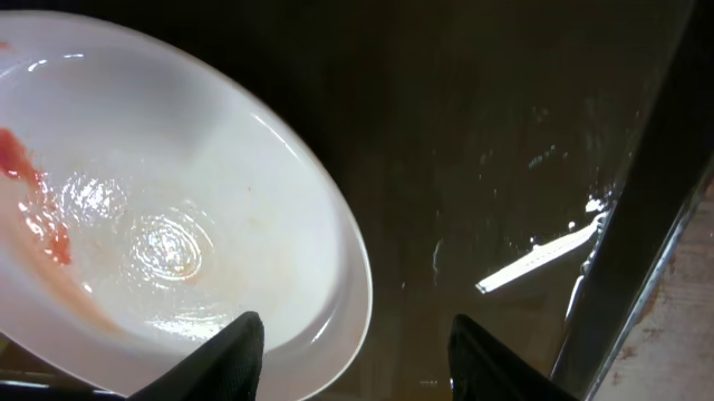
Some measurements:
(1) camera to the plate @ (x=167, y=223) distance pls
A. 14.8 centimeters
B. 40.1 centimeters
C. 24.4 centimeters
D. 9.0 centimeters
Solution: A
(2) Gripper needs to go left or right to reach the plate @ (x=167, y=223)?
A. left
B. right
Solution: A
